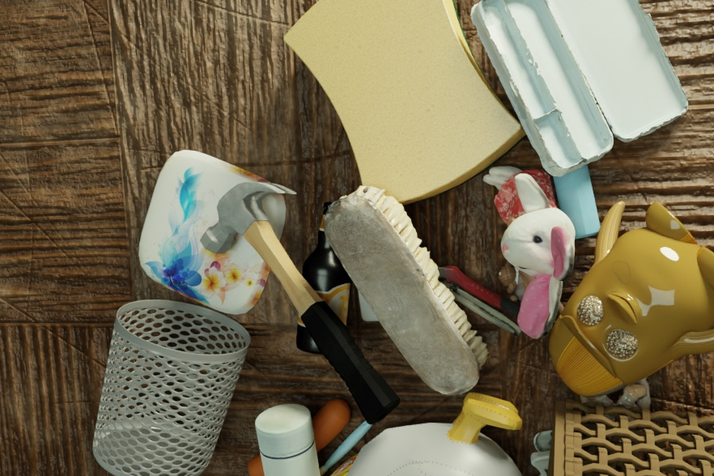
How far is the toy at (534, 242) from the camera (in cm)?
80.2
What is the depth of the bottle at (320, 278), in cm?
90.6
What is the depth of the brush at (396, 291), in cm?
84.5
